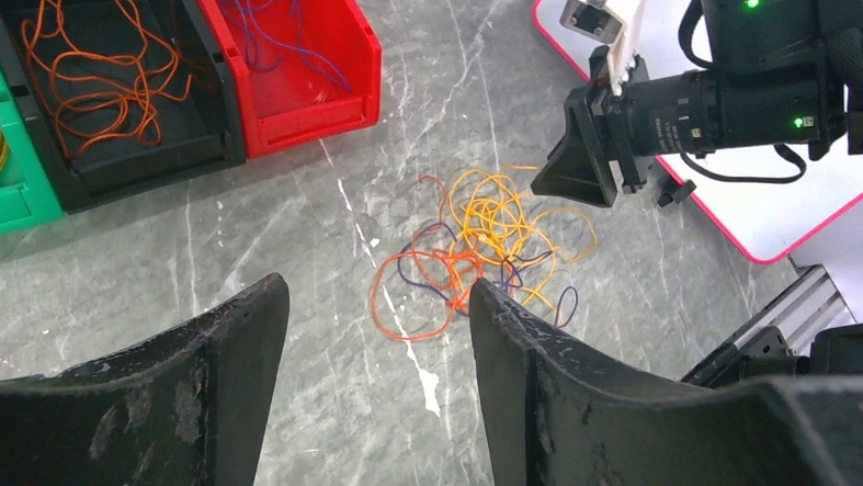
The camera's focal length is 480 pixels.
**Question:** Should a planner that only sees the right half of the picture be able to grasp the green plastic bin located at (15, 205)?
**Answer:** no

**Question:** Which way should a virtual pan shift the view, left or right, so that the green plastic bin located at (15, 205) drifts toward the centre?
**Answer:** left

